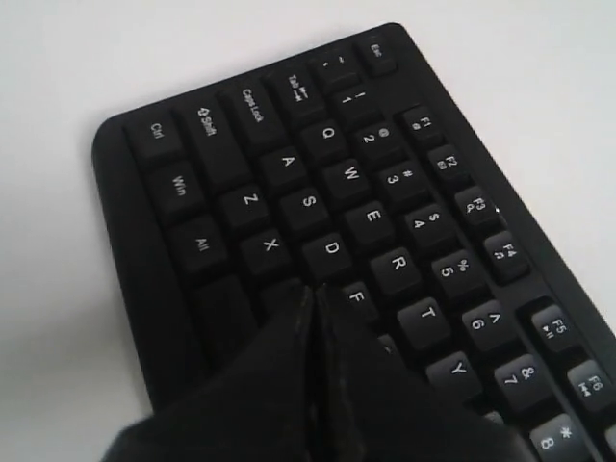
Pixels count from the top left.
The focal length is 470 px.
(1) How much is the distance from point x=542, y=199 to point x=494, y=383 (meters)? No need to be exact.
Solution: approx. 0.09 meters
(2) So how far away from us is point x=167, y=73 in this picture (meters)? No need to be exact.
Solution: approx. 0.21 meters
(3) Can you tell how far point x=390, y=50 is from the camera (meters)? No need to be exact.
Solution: approx. 0.20 meters
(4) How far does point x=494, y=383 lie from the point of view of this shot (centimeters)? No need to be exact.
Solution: approx. 15 centimeters
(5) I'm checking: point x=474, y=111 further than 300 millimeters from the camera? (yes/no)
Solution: no
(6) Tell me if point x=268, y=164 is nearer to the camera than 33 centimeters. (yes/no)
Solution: yes
